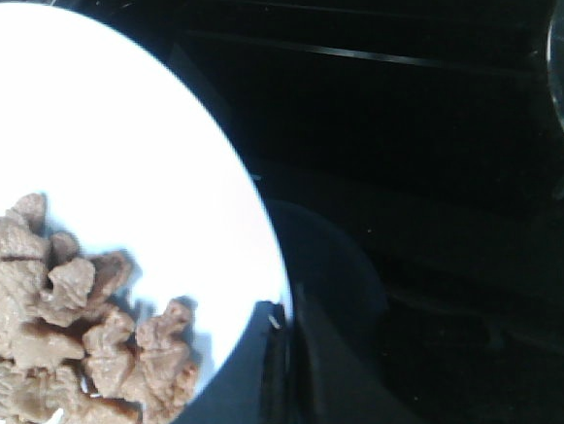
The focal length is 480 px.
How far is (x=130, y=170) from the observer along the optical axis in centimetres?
14.0

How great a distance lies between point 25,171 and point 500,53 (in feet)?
0.619

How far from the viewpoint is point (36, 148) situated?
0.153 m

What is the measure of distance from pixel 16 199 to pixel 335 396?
13.5cm

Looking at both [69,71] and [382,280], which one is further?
[382,280]

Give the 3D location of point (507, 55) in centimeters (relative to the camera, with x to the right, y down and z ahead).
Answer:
(9.4, -6.5, 20.0)

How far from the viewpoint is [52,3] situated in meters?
0.284

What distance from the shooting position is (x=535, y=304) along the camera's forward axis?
17.5 cm

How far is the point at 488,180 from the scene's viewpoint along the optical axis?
0.191 meters

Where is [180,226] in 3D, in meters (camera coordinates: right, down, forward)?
(-0.029, 0.004, 0.138)

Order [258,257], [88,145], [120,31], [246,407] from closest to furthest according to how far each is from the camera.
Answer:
[246,407]
[258,257]
[88,145]
[120,31]

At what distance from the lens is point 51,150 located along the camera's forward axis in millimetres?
151

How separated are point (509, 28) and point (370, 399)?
186 millimetres

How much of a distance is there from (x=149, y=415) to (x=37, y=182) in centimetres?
8.2

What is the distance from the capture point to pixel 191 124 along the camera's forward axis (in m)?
0.122

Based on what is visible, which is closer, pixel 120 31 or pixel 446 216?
pixel 446 216

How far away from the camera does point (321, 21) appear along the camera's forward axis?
23.0cm

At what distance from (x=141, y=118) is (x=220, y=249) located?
0.042 metres

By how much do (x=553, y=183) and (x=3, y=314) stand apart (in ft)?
0.646

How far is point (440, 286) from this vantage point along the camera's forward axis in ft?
0.613

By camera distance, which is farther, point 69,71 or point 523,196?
point 523,196

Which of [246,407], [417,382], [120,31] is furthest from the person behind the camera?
[120,31]

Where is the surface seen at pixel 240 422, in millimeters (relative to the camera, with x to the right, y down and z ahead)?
(-6, 29, 67)
